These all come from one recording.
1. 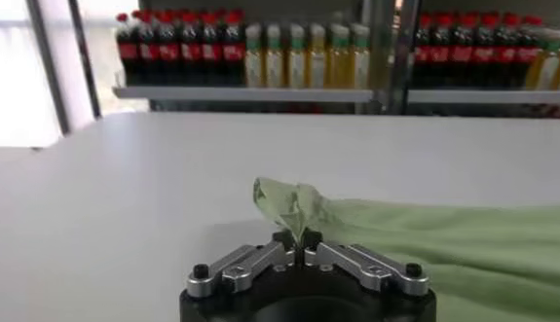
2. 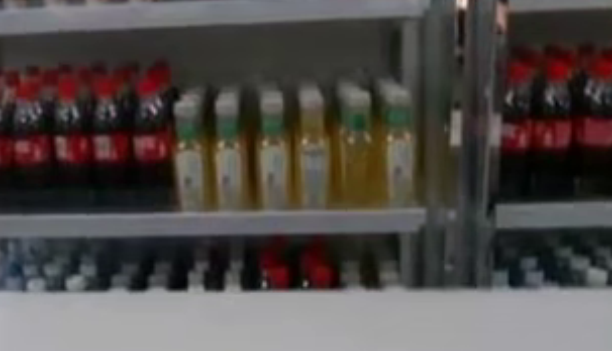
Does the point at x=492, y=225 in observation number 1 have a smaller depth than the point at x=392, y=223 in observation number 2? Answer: yes
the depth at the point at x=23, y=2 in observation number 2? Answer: 109.9 cm
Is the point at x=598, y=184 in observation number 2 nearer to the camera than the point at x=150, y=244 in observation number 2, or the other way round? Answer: the point at x=598, y=184 in observation number 2
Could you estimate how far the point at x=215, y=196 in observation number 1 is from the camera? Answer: 33.9 cm
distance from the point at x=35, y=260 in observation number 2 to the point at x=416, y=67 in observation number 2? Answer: 87.4 cm
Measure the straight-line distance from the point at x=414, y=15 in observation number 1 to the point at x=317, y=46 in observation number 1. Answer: 30.3 cm
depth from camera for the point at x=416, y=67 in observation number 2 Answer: 132.6 cm
